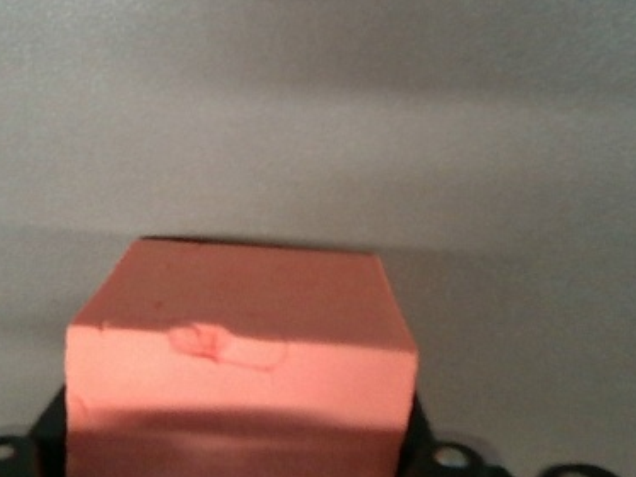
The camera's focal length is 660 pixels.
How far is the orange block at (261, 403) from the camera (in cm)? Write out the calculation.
Real size: about 6.2 cm
Edges: (68, 402), (410, 405)
Size in the image = sqrt((410 - 68)^2 + (405 - 402)^2) = 342 px
Depth = focal length * real size / size in the image = 660 * 6.2 / 342 = 12.0 cm
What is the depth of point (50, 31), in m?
0.156
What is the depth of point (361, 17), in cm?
15.1
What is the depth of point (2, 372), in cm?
18.4
